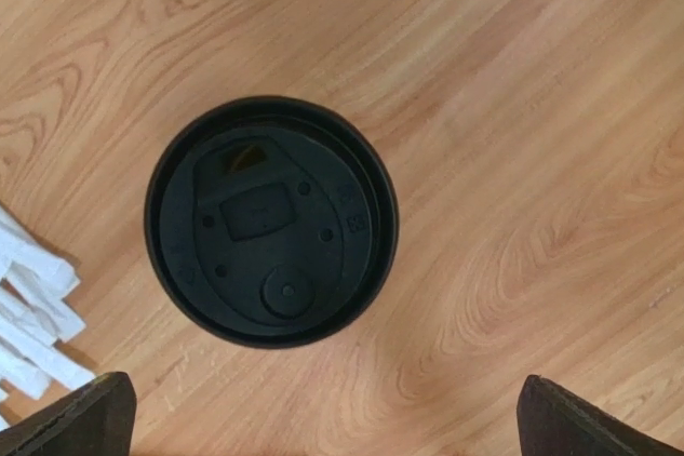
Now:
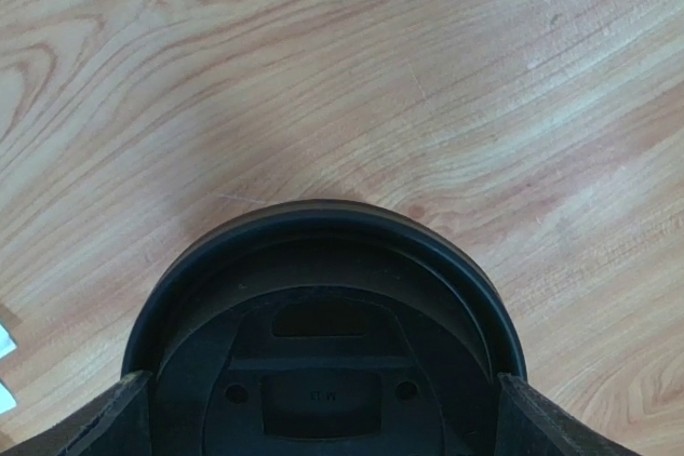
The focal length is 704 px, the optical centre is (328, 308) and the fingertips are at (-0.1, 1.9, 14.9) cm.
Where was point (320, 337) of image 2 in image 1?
[241, 166]
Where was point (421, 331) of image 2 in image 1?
[297, 145]
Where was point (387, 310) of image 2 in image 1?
[274, 138]
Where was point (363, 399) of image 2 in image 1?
[282, 203]
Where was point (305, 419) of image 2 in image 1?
[253, 229]
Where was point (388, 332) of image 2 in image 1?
[280, 152]
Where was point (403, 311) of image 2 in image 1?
[282, 138]
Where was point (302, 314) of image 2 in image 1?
[229, 160]
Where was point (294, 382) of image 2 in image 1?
[239, 206]
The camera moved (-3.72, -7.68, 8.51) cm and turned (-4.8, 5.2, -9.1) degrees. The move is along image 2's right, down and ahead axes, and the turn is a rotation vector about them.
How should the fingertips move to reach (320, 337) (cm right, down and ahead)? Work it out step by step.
Match in image 1: (241, 166)
Lens distortion: small
Corrected for the turn = (241, 166) rotated by (4.8, -5.2, 9.1) degrees = (202, 83)
Parallax in y = 83 - 337 = -254 px
Pixels from centre = 83 - 308 = -225 px
Depth = (focal length · move down - pixels from centre · move ahead) / parallax = (704 · (-7.68) - (-225) · 8.51) / (-254) = (-5406.72 - (-1914.75)) / (-254) = -3491.97 / (-254) = 13.7 cm
Right of the camera = (x - centre x) · depth / focal length = (320 - 328) · 13.7 / 704 = -0.2 cm
Down from the camera = (y - centre y) · depth / focal length = (337 - 308) · 13.7 / 704 = 0.6 cm
From the fingertips = (right, down, depth) - fingertips = (-0.2, 0.6, 13.7) - (-0.1, 1.9, 14.9) = (-0.1, -1.3, -1.2) cm
Is that point where the fingertips would close? maybe
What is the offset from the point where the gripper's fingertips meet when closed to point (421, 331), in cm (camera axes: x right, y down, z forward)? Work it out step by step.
Match in image 1: (297, 145)
Lens distortion: small
Corrected for the turn = (297, 145) rotated by (4.8, -5.2, 9.1) degrees = (263, 72)
Parallax in y = 72 - 331 = -259 px
Pixels from centre = 72 - 308 = -236 px
Depth = (focal length · move down - pixels from centre · move ahead) / parallax = (704 · (-7.68) - (-236) · 8.51) / (-259) = (-5406.72 - (-2008.36)) / (-259) = -3398.36 / (-259) = 13.1 cm
Right of the camera = (x - centre x) · depth / focal length = (421 - 328) · 13.1 / 704 = 1.7 cm
Down from the camera = (y - centre y) · depth / focal length = (331 - 308) · 13.1 / 704 = 0.4 cm
From the fingertips = (right, down, depth) - fingertips = (1.7, 0.4, 13.1) - (-0.1, 1.9, 14.9) = (1.8, -1.5, -1.8) cm
Is that point where the fingertips would close? no
